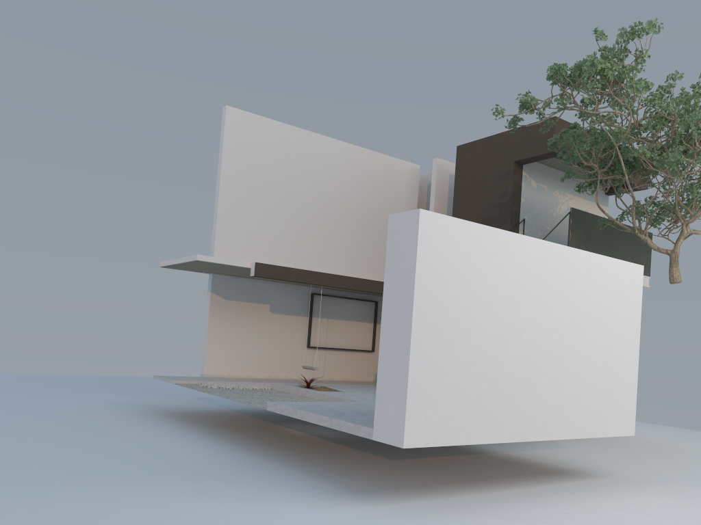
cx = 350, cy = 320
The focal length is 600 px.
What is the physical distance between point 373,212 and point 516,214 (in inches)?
148

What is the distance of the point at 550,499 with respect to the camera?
22.8ft

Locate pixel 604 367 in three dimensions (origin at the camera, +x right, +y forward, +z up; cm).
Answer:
(331, 788, -63)

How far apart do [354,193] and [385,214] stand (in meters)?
1.05

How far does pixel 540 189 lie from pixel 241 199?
663 cm

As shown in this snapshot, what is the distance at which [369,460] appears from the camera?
334 inches

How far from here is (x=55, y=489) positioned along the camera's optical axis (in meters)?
5.87

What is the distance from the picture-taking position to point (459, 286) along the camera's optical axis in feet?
20.7

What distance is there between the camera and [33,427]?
30.0 ft

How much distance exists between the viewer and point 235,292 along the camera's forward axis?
1306 cm

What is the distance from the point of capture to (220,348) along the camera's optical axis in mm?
12861

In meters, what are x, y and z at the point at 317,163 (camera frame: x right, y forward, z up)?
(-0.78, 14.24, 3.68)

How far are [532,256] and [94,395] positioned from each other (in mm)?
10816

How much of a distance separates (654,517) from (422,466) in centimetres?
293

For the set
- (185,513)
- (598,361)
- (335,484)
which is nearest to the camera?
(185,513)

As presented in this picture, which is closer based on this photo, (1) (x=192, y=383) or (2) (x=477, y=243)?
(2) (x=477, y=243)

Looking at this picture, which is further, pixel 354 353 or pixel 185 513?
pixel 354 353

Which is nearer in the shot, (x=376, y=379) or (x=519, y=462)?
(x=519, y=462)

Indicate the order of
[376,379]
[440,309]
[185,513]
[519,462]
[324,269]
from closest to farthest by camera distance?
[185,513]
[440,309]
[519,462]
[324,269]
[376,379]

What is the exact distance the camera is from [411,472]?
25.9 feet

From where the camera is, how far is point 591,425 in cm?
772

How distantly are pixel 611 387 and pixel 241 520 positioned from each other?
5.22m

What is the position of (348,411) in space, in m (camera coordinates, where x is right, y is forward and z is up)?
(-0.03, 7.72, -1.17)
